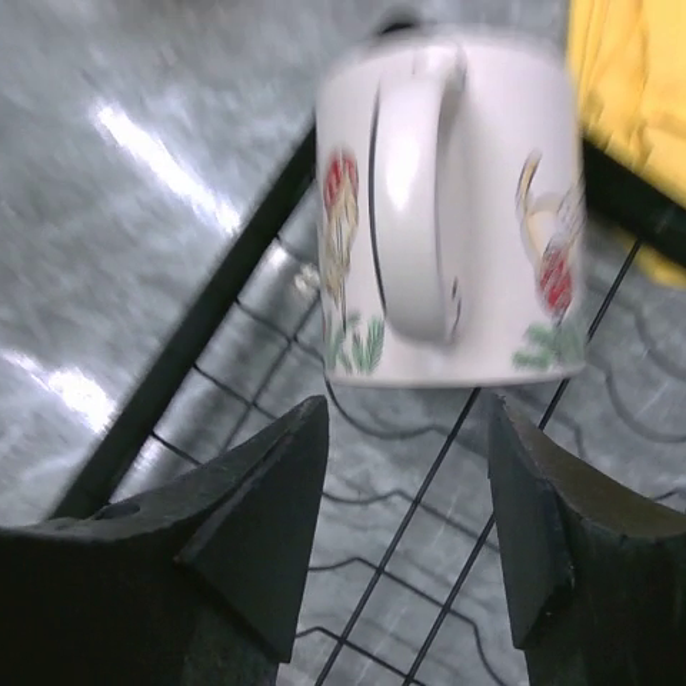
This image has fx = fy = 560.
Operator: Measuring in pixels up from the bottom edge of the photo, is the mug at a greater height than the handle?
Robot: Yes.
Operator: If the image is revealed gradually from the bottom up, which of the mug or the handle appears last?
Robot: The mug.
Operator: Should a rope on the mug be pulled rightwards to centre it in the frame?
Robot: No.
